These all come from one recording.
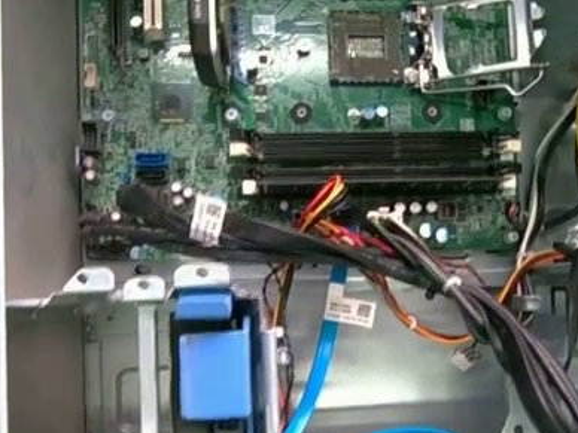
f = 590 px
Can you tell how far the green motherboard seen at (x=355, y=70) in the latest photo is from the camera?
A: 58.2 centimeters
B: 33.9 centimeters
B
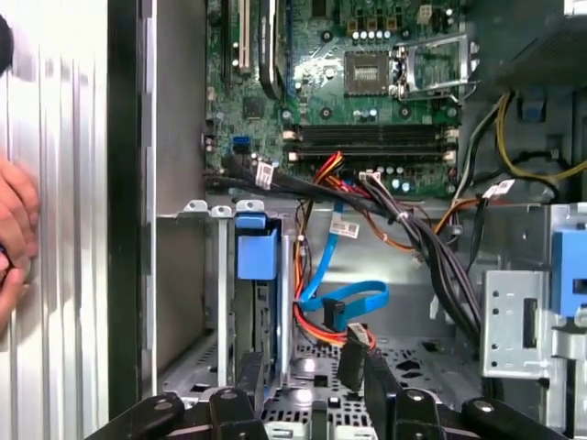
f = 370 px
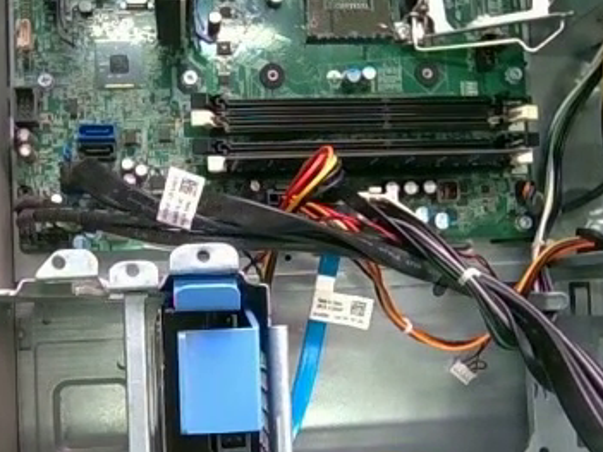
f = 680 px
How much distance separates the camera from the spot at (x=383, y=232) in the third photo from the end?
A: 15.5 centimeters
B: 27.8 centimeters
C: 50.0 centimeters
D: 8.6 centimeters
B
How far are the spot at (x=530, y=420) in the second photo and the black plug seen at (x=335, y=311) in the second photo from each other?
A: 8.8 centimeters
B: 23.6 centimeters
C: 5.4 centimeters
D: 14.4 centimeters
A
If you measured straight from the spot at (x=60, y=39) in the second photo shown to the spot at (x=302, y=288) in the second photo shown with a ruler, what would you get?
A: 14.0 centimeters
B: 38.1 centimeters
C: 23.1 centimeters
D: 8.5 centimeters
B
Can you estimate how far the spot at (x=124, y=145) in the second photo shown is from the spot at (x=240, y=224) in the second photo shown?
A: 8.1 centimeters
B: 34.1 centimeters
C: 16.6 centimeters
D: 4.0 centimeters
A
